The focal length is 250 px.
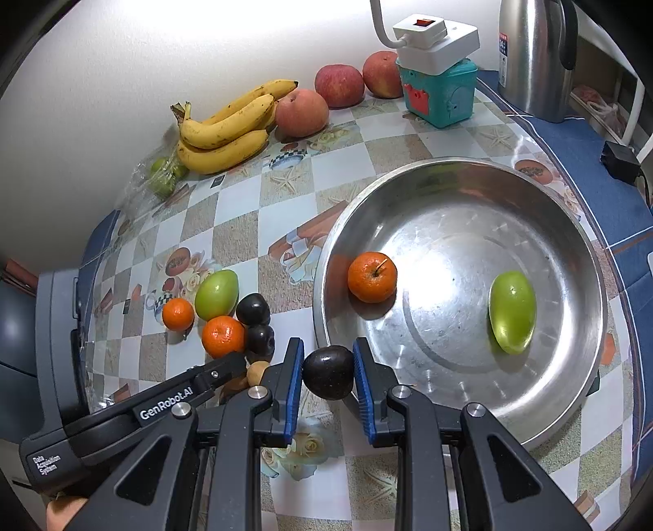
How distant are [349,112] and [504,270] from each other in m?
0.295

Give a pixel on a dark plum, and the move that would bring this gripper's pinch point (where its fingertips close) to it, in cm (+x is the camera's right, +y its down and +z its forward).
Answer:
(328, 374), offset (0.1, 0.7, -1.9)

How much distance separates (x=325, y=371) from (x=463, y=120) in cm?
33.2

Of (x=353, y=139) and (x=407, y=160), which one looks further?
(x=353, y=139)

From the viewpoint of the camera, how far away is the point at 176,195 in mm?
365

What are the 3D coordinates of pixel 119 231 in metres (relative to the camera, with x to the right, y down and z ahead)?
(-0.472, -0.114, 0.423)

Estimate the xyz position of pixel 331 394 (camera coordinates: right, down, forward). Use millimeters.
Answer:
(3, 56, 114)

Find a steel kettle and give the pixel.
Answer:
(534,57)

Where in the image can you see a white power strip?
(434,39)

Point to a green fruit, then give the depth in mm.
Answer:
(512,312), 126 mm

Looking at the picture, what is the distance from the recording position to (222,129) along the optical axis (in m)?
0.284

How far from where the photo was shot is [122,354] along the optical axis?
27.3 cm

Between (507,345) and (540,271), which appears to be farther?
(540,271)

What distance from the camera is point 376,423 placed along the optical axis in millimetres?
69

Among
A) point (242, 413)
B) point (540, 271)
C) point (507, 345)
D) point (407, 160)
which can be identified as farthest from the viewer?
point (407, 160)

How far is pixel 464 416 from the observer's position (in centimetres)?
6.4

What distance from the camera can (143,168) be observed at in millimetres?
415

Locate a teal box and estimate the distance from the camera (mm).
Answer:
[440, 96], 199 mm

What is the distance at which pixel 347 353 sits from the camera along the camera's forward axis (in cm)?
11.7

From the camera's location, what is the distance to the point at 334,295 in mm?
180

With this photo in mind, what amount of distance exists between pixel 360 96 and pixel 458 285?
1.004 feet

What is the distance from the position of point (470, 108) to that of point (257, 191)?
0.294 m

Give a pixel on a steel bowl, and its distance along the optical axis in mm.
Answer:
[448, 237], 192 mm
